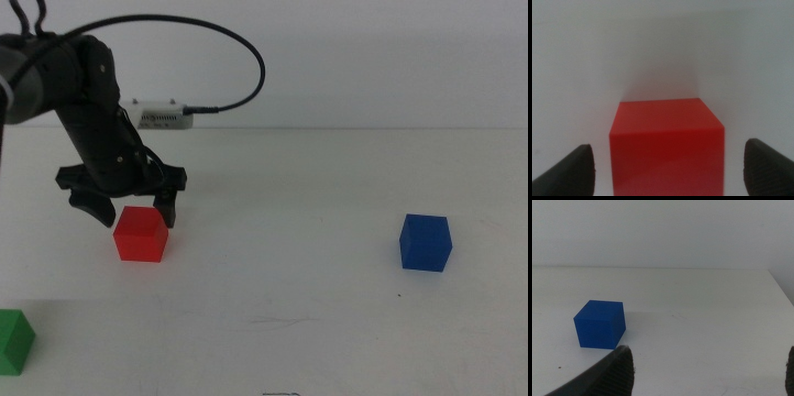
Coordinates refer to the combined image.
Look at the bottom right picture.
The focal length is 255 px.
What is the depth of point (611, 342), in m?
0.364
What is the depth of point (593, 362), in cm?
34.3
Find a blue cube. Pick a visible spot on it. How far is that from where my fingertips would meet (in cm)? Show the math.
Where the fingertips would meet: pixel (710, 364), depth ≈ 11.9 cm
Blue cube: pixel (600, 323), depth ≈ 35.0 cm
Ahead = object depth - fingertip depth = 35.0 - 11.9 = 23.1 cm
Right of the fingertips ≈ -13.6 cm
Down from the fingertips ≈ 0.6 cm
Distance = √(ahead² + right² + down²) = √(23.1² + (-13.6)² + 0.6²) = 26.8 cm
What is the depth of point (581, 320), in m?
0.349
